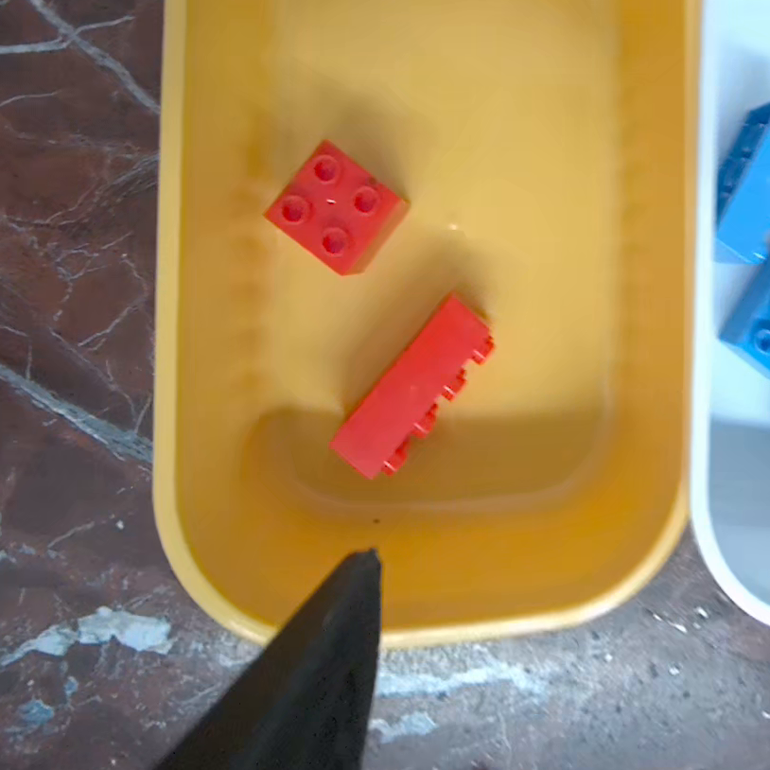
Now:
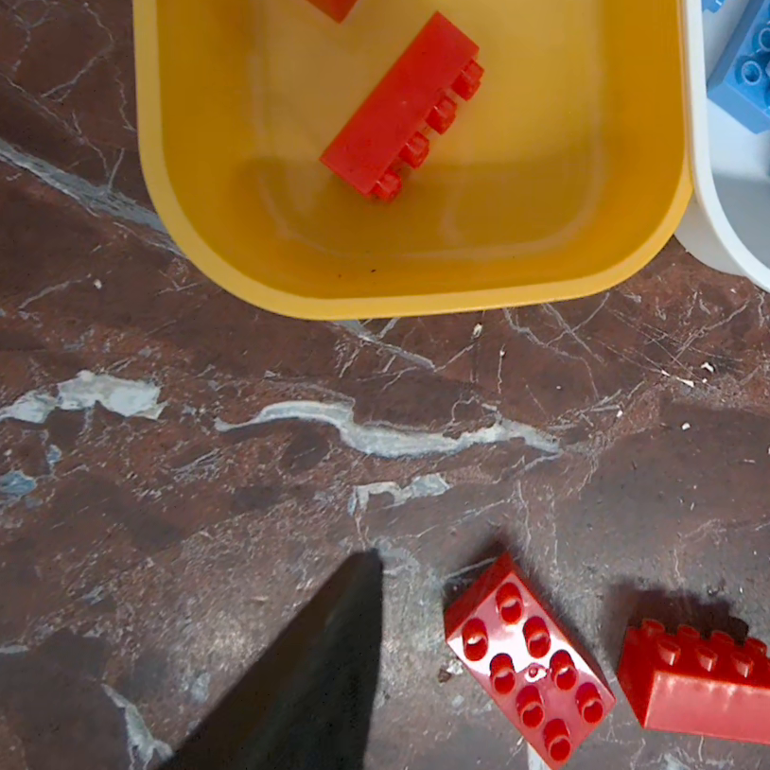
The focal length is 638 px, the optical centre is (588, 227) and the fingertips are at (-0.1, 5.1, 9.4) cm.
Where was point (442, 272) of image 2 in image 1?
[443, 544]
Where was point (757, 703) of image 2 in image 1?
out of view
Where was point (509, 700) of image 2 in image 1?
out of view
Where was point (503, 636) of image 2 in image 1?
out of view
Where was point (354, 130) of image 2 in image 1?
[363, 412]
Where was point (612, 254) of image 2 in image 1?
[606, 579]
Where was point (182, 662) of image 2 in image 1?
out of view
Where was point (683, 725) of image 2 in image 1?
out of view
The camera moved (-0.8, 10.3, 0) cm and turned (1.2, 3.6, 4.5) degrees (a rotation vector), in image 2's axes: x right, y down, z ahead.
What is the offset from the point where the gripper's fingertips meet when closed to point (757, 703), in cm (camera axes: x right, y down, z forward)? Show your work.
Same point in image 1: out of view, so can't triangulate
Depth ~ 24.2 cm
Right of the camera ~ 6.4 cm
Down from the camera ~ 16.9 cm
Offset = (right, down, depth) - fingertips = (6.4, 16.9, 24.2) - (-0.1, 5.1, 9.4) = (6.5, 11.8, 14.8) cm
Between the fingers? no
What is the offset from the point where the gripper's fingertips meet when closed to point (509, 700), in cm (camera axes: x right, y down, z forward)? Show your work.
Same point in image 1: out of view, so can't triangulate
Depth ~ 23.0 cm
Right of the camera ~ -2.9 cm
Down from the camera ~ 16.0 cm
Offset = (right, down, depth) - fingertips = (-2.9, 16.0, 23.0) - (-0.1, 5.1, 9.4) = (-2.8, 10.9, 13.6) cm
Between the fingers? no
